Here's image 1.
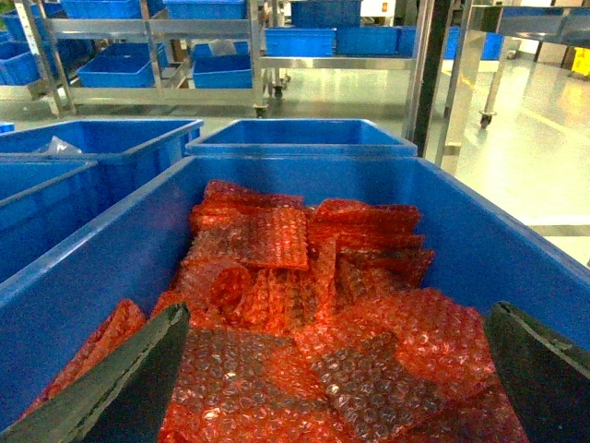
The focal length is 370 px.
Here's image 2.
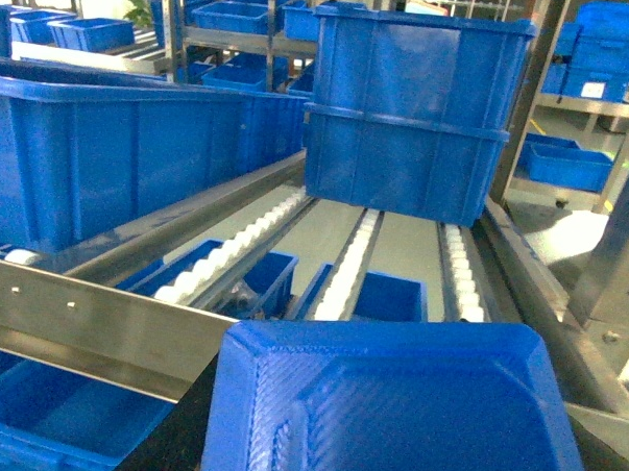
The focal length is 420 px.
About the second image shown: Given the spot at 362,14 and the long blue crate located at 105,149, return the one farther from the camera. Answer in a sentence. Of the spot at 362,14 and the long blue crate located at 105,149, the one sitting further away is the spot at 362,14.
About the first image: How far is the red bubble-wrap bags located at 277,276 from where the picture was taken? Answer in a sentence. The red bubble-wrap bags located at 277,276 have a depth from the camera of 377 millimeters.
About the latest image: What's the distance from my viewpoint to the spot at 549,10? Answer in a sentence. The z-distance from the camera to the spot at 549,10 is 821 millimeters.
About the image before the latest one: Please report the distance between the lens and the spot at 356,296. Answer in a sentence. In camera coordinates, the spot at 356,296 has a depth of 377 millimeters.
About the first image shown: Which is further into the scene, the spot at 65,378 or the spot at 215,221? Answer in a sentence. Comparing the spot at 65,378 with the spot at 215,221, the object at greater depth is the spot at 215,221.
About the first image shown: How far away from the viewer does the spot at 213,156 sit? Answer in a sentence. The spot at 213,156 sits 539 millimeters from the camera.
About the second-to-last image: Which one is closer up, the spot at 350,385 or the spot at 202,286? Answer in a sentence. From the camera's viewpoint, the closer of the spot at 350,385 and the spot at 202,286 is the spot at 350,385.
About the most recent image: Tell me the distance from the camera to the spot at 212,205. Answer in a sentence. The spot at 212,205 has a depth from the camera of 639 millimeters.
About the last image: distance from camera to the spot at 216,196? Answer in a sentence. Measured from the camera, the spot at 216,196 is 664 millimeters away.
